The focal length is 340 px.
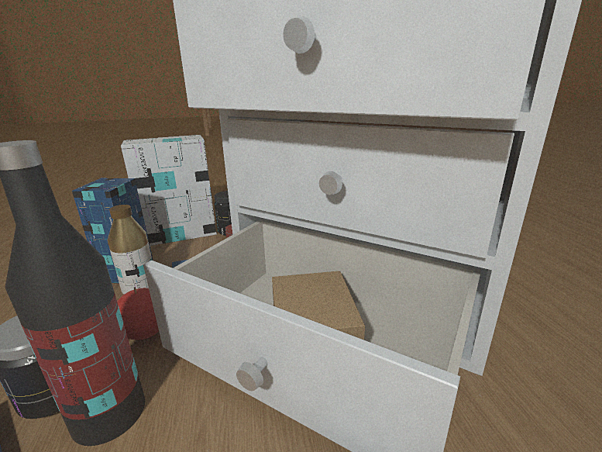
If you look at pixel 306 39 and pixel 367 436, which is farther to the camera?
pixel 367 436

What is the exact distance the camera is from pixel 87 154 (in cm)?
173.3

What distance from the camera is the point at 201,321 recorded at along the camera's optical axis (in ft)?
1.238

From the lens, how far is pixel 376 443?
0.979ft

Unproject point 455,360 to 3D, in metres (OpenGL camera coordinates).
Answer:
(0.131, -0.114, -0.288)

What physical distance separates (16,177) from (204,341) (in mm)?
239

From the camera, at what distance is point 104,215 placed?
1.876 feet

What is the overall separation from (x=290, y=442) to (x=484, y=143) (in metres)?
0.354

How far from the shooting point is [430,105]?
0.273m

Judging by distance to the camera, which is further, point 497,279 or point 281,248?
point 281,248

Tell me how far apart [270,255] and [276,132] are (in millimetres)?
234

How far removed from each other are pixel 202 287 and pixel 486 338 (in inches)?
13.08

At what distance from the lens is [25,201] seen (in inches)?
10.53

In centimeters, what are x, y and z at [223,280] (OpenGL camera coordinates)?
(-11.8, -8.3, -51.6)

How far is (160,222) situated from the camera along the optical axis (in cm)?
75.6

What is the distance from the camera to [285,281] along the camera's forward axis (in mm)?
481

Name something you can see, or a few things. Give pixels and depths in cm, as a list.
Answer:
- box [171,187]: 73.6 cm
- bottle [128,249]: 53.3 cm
